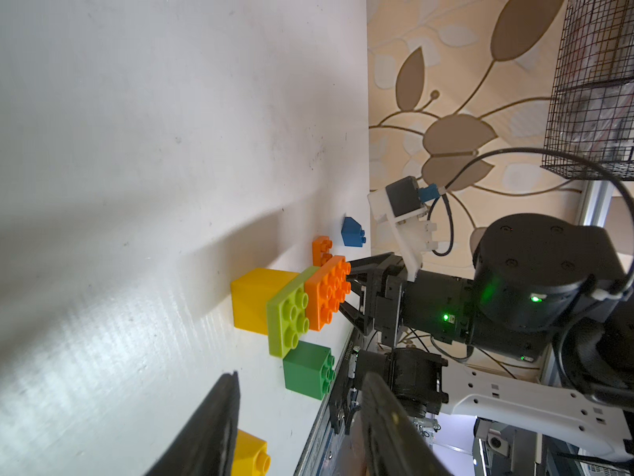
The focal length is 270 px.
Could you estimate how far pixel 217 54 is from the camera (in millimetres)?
152

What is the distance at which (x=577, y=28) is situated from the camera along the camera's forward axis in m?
0.414

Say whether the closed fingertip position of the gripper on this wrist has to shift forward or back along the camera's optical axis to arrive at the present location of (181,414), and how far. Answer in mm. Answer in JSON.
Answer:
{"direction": "forward", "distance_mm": 47}

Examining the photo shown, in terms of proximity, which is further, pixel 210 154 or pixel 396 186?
pixel 396 186

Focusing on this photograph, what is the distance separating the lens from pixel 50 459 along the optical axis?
8.9 centimetres

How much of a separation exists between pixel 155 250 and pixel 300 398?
0.243 m

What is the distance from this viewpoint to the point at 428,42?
21.42 inches

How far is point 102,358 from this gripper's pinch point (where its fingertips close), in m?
0.082

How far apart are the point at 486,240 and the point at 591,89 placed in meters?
0.354

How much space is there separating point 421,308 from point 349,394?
0.245 metres

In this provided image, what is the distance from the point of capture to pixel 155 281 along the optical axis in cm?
12.3

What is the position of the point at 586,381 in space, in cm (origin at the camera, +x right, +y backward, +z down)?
(20.5, -21.5, 10.2)

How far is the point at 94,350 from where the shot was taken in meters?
0.100

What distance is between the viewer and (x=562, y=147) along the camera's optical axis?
43.2 centimetres

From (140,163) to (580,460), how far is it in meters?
0.539

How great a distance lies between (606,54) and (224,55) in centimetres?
53.4

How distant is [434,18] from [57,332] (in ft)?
2.275

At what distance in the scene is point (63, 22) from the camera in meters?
0.086

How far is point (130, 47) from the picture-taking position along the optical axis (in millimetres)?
106

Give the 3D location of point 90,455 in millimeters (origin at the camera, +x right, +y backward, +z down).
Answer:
(-90, -100, 81)

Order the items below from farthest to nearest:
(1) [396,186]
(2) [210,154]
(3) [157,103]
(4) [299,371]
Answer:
1. (1) [396,186]
2. (4) [299,371]
3. (2) [210,154]
4. (3) [157,103]

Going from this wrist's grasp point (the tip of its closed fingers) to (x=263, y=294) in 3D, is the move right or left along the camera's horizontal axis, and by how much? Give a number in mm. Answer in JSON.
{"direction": "left", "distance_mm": 29}

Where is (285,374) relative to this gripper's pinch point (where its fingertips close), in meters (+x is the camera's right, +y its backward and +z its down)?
(-0.025, -0.160, 0.073)

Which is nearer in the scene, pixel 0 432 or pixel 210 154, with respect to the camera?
pixel 0 432

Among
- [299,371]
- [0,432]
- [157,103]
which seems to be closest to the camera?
[0,432]

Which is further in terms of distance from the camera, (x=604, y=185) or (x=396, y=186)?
(x=604, y=185)

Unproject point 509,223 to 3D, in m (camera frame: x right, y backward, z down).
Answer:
(0.154, -0.222, -0.011)
